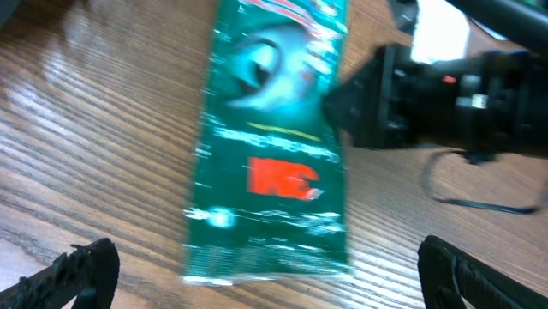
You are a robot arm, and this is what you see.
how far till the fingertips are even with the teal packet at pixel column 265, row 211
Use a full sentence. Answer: The approach-axis offset between the TCP and the teal packet at pixel column 265, row 211 is 111 mm.
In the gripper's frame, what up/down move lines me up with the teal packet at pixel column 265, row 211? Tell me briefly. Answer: Go 67 mm down.
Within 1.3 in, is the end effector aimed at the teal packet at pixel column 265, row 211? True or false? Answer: False.
